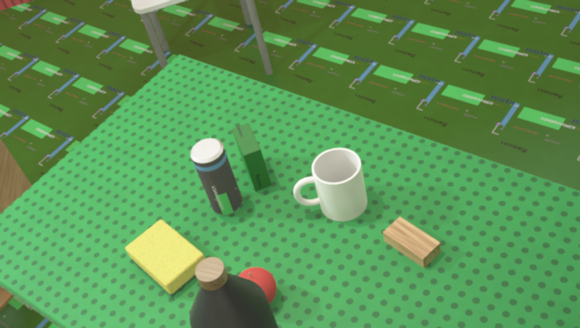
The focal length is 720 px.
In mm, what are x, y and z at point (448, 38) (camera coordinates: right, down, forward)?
(622, -493, 2844)

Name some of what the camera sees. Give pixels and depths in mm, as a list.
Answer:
- sponge (165, 257): 1118 mm
- box (252, 156): 1167 mm
- mug (336, 195): 1099 mm
- block (412, 242): 1064 mm

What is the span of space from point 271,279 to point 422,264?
220 mm

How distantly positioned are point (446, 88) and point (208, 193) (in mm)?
1672

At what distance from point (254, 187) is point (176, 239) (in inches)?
6.41

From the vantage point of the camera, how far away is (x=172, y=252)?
3.683 feet

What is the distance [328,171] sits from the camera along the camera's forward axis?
3.808 ft

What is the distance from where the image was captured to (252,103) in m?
1.384

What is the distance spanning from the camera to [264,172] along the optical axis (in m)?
1.199

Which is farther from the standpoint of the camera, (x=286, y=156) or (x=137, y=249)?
(x=286, y=156)

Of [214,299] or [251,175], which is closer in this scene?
[214,299]

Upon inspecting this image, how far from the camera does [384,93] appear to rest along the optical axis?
2691 mm

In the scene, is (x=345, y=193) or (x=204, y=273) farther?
(x=345, y=193)

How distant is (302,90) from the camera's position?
2.794 m

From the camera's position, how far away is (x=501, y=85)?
8.539ft

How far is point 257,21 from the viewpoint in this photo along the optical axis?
272.1 cm

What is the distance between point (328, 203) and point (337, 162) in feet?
0.237

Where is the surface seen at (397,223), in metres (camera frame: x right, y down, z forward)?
(0.162, 0.089, 1.093)
